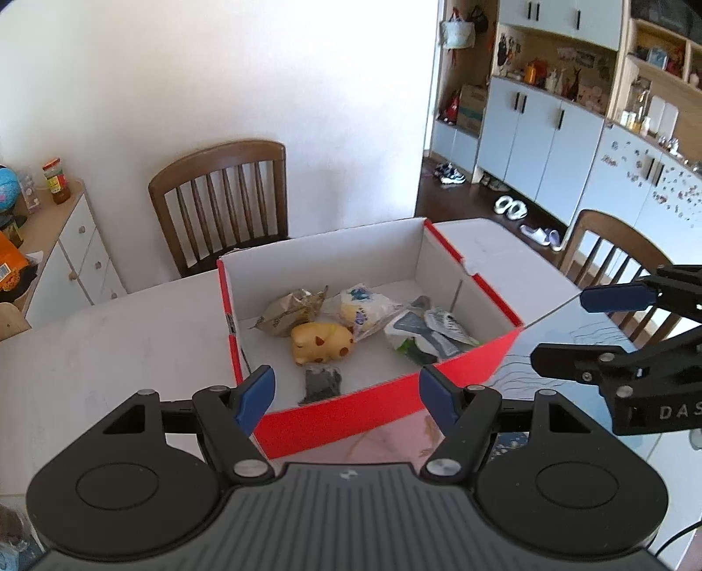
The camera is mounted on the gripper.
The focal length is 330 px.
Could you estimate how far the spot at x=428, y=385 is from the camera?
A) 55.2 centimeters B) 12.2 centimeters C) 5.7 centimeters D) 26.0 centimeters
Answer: B)
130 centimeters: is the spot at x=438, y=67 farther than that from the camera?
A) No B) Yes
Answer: B)
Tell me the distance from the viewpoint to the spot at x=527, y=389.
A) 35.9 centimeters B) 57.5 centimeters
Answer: A)
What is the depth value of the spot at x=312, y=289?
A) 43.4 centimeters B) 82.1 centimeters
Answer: A)
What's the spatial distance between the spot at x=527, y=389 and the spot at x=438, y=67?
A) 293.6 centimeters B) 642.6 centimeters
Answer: A)
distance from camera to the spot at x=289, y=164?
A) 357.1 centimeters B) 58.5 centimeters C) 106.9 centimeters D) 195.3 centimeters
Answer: C)
